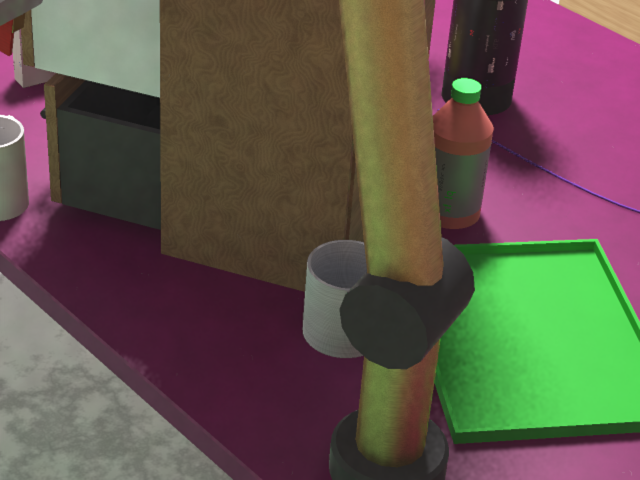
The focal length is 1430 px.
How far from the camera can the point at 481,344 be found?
139.8 centimetres

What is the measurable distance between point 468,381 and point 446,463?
145 millimetres

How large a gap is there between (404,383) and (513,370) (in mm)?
245

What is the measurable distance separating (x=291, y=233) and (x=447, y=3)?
27.28 inches

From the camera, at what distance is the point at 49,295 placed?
4.677ft

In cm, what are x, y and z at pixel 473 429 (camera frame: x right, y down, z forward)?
(13.8, 17.0, 128.5)

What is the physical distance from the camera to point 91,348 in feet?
4.578

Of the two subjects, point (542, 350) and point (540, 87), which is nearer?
point (542, 350)

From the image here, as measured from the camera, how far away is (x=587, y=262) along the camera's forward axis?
1.518 m

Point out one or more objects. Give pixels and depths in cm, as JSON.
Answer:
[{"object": "mug", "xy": [12, 169], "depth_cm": 149.1}]

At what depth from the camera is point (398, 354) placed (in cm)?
111.8

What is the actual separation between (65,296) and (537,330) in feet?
1.543

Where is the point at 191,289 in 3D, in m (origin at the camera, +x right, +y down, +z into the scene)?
(-0.130, 0.050, 1.445)

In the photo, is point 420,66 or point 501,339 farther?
point 501,339

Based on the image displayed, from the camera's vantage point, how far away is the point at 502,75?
1.728 metres

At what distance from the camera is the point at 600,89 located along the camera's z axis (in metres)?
1.825

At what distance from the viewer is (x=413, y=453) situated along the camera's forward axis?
1209mm

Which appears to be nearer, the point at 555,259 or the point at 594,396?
the point at 594,396
